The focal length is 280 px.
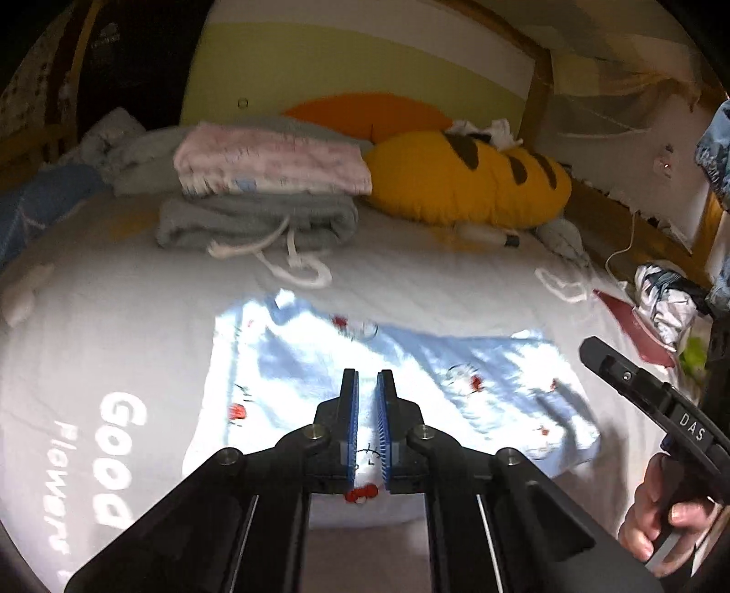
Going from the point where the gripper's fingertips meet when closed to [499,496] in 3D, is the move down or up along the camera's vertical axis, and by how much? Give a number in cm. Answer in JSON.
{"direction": "down", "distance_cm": 1.8}

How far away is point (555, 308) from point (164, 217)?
59.5 cm

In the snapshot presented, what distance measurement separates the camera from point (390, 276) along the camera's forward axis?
0.361 meters

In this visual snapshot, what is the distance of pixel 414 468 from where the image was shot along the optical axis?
6.6 cm

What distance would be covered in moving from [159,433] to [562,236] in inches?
37.12

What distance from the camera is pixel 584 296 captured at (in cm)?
43.3

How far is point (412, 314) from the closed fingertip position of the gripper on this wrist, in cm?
18.1

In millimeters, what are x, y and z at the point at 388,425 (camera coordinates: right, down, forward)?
(8, 38, 82)

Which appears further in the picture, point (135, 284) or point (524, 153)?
point (524, 153)

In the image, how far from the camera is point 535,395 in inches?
7.75

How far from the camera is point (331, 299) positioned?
29.8 cm

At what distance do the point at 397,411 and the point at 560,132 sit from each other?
1427mm

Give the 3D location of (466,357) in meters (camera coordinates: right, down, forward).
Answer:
(0.083, 0.043, 0.212)

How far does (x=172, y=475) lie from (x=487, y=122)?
1459 millimetres

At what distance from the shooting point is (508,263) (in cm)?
48.7

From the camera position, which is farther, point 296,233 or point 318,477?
point 296,233

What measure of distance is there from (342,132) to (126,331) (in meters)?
0.783

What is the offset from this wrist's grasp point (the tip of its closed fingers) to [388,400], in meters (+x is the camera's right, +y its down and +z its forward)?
(0.009, 0.000, -0.036)

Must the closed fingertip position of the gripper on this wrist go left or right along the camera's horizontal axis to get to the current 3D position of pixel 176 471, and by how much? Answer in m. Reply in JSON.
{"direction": "left", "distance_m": 0.112}

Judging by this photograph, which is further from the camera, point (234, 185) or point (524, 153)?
point (524, 153)

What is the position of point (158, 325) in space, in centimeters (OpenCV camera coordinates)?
(-18.5, 2.0, 20.2)

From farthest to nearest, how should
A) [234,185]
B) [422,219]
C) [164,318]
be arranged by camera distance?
1. [422,219]
2. [234,185]
3. [164,318]

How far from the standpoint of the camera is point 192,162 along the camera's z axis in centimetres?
27.3

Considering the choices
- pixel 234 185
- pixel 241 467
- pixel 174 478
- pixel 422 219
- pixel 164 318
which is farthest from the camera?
pixel 422 219

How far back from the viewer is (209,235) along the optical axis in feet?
1.066

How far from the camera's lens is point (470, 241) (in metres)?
0.535

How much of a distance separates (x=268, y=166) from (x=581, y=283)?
25.16 inches
